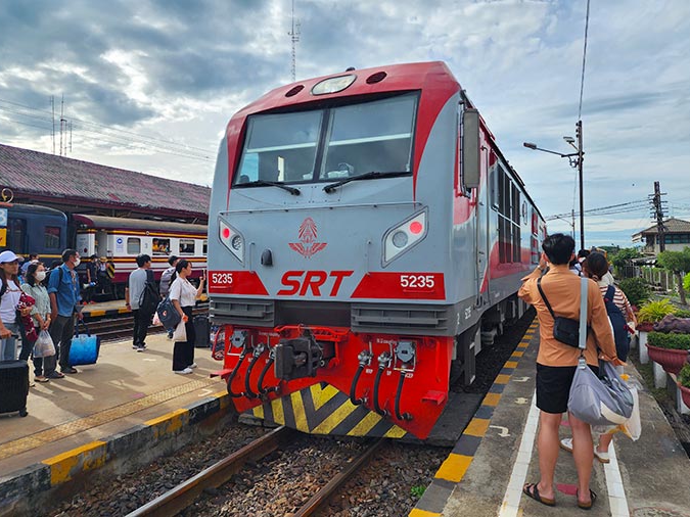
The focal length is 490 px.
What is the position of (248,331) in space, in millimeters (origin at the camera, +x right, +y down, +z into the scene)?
(-923, 702, 4697)

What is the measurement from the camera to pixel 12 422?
15.4ft

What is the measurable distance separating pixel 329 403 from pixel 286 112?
282 cm

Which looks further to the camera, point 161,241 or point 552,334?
point 161,241

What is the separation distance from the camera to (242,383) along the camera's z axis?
4734 millimetres

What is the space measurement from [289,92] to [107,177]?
1998 cm

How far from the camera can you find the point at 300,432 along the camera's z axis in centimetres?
506

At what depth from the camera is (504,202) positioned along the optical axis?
22.4ft

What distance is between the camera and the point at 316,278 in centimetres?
425

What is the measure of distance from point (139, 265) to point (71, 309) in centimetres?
165

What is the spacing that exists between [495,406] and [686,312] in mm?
3648

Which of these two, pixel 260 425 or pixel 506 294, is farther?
pixel 506 294

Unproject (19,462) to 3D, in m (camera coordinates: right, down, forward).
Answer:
(-2.51, 1.58, 3.81)

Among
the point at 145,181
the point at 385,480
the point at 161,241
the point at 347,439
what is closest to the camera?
the point at 385,480

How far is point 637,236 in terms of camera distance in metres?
59.5

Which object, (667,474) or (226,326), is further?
(226,326)

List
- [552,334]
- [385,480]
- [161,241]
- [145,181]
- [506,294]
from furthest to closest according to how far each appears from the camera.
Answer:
[145,181] → [161,241] → [506,294] → [385,480] → [552,334]

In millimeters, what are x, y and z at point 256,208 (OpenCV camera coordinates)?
(-834, -466, 4582)

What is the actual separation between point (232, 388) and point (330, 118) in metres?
2.77

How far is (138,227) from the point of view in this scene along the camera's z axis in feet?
58.8

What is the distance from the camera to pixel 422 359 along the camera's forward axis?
13.3 feet

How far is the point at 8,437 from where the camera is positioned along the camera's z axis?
14.1 feet

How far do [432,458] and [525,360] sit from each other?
355 cm
